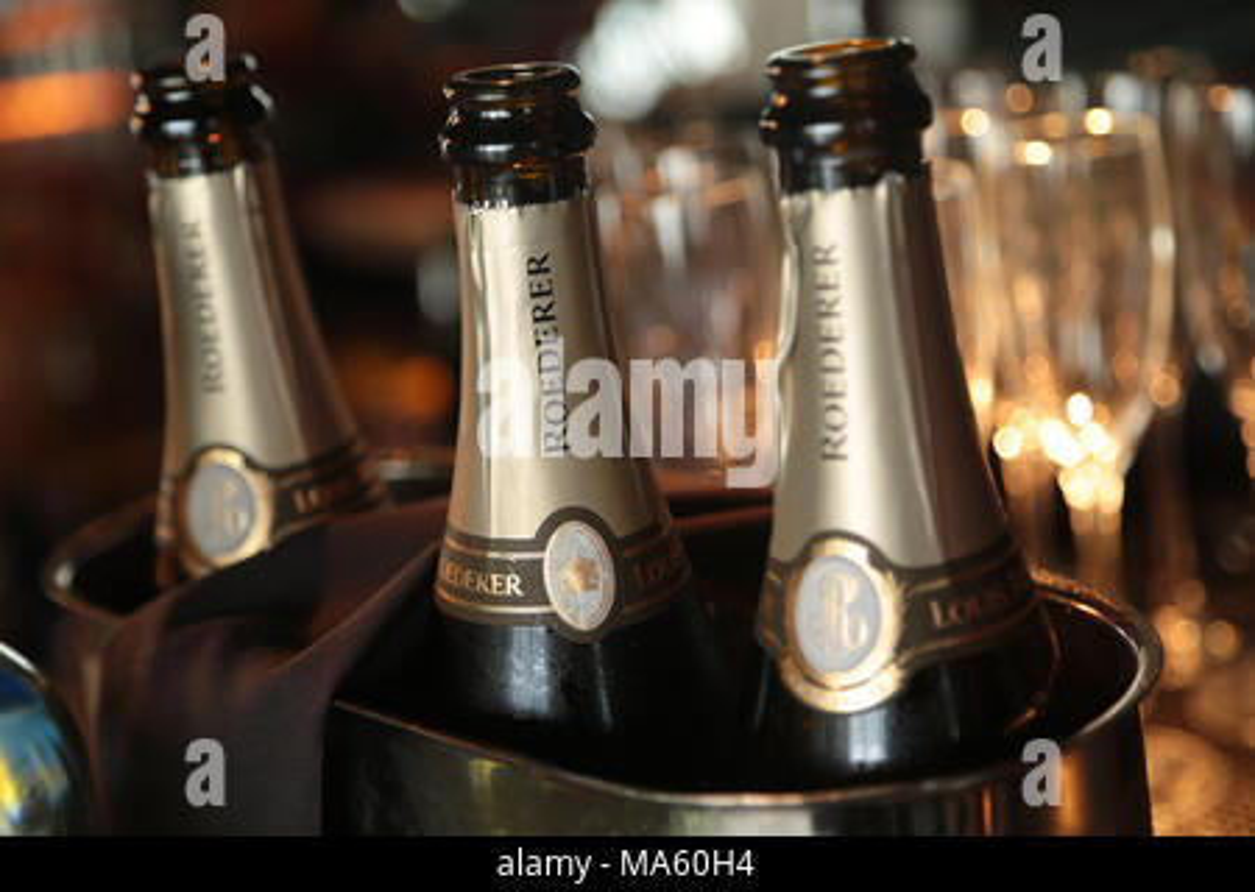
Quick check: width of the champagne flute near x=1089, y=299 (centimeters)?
roughly 6.0 cm
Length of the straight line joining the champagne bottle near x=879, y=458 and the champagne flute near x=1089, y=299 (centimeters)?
roughly 35.2 cm
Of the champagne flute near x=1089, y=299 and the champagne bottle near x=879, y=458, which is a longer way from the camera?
the champagne flute
